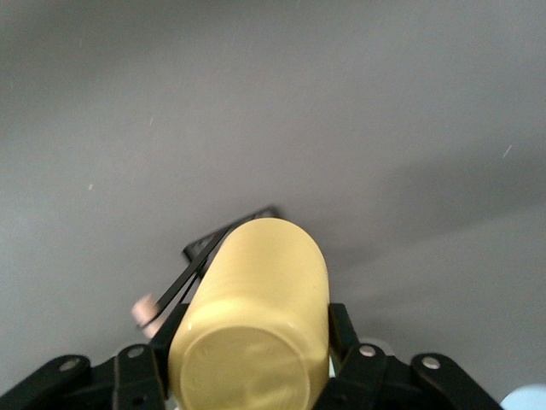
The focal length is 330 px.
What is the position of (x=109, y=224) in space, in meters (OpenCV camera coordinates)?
(-0.216, 0.023, 0.429)

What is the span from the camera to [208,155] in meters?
0.376

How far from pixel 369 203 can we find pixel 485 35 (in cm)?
18.4

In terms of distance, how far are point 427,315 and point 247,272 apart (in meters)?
0.336

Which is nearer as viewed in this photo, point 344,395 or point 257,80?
point 344,395

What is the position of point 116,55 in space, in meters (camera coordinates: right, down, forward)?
(-0.174, -0.164, 0.358)

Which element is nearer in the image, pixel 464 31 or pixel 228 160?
pixel 464 31

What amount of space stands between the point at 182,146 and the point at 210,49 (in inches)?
4.25

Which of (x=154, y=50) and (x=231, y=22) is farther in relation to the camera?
(x=154, y=50)

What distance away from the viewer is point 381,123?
33.1 cm

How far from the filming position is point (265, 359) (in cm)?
11.1

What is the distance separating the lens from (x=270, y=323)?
0.109m

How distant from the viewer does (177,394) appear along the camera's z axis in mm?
117

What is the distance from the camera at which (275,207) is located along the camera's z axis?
380 millimetres

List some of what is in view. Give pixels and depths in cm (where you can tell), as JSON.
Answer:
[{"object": "yellow cup", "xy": [256, 315], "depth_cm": 11.0}, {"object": "holder", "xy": [212, 246]}]

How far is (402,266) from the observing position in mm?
376

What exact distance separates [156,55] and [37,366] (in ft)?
1.752

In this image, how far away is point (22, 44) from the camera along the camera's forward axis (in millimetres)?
373
